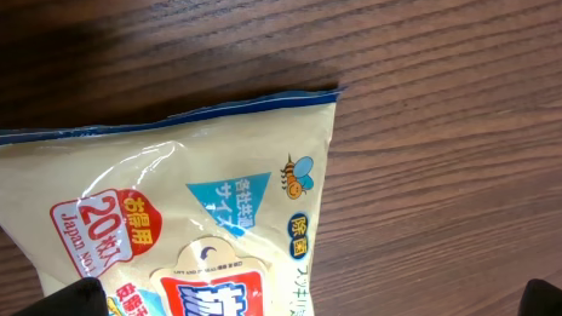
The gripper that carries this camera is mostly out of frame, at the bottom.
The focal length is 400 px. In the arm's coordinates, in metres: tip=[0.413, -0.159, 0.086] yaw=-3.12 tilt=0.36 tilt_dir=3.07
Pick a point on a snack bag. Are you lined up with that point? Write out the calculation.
Snack bag: pixel (195, 246)
Where the gripper would land: (243, 176)
Gap right in the image ≈ -0.021 m
Gap up in the image ≈ -0.026 m
Image right, in the arm's axes = (cos(yaw), sin(yaw)) = (cos(-3.12), sin(-3.12)) = (-1.000, -0.022)
Image up, in the arm's axes = (-sin(yaw), cos(yaw)) = (0.022, -1.000)
Move = gap right · image right + gap up · image up = -0.021 · (-1.000, -0.022) + (-0.026) · (0.022, -1.000) = (0.020, 0.026) m
Target = tip + move = (0.413, -0.159) + (0.020, 0.026) = (0.433, -0.133) m
Length of the move = √(0.020² + 0.026²) = 0.033 m
Lined up (within 0.02 m)? 0.033 ≥ 0.02, so no
